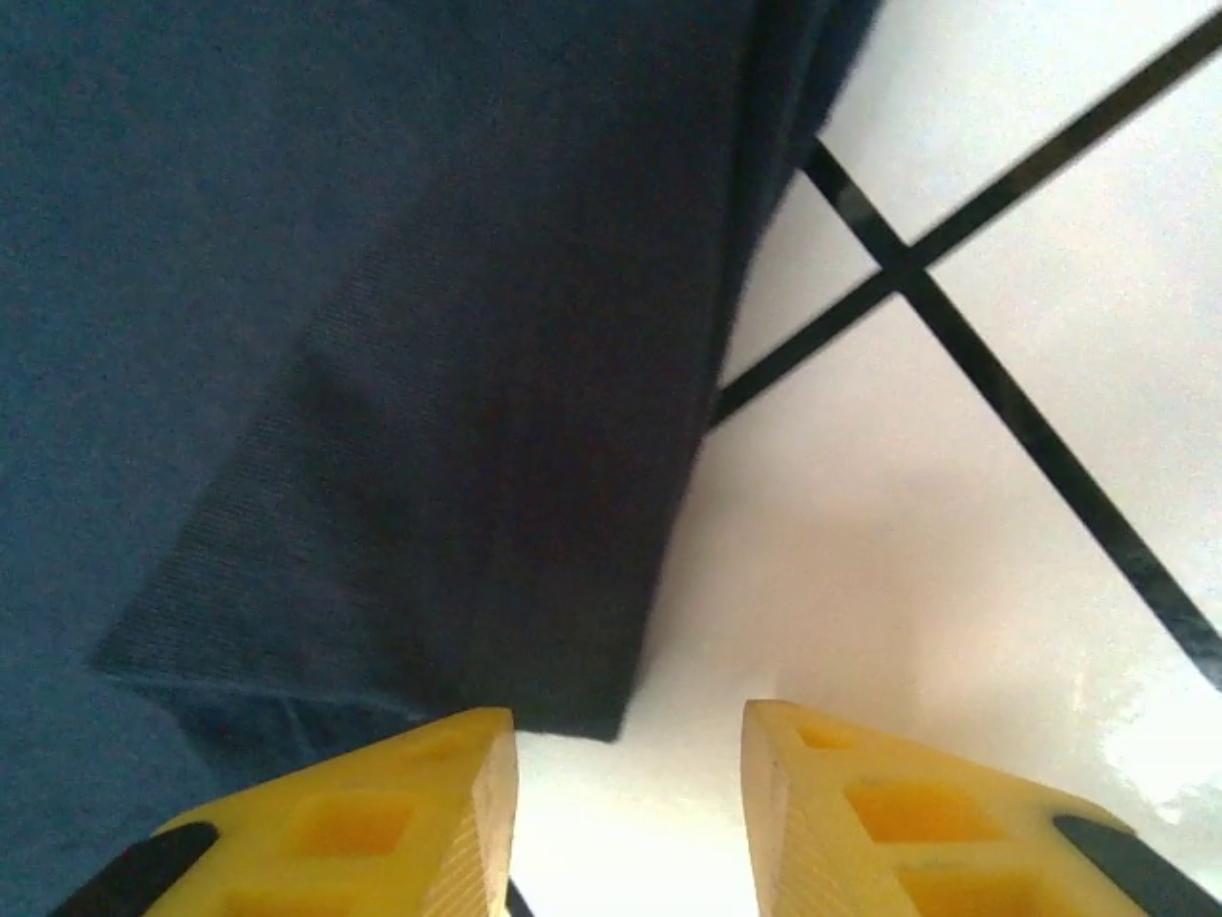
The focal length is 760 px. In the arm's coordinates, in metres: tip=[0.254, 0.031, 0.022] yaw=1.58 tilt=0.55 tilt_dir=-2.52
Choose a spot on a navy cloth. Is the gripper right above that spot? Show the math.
Navy cloth: at (422, 383)
Where the gripper would land: (661, 706)
Offset right in the image ~ -0.037 m
Offset up in the image ~ 0.047 m
Image right, in the arm's axes = (cos(yaw), sin(yaw)) = (cos(1.58), sin(1.58)) = (-0.009, 1.000)
Image up, in the arm's axes = (-sin(yaw), cos(yaw)) = (-1.000, -0.009)
Move = offset right * image right + offset up * image up = -0.037 * (-0.009, 1.000) + 0.047 * (-1.000, -0.009) = (-0.047, -0.037) m
Target = tip + move = (0.254, 0.031) + (-0.047, -0.037) = (0.207, -0.006) m
Length of the move = sqrt((-0.047)**2 + (-0.037)**2) = 0.060 m
Lined up (within 0.02 m)? 0.060 >= 0.02, so no
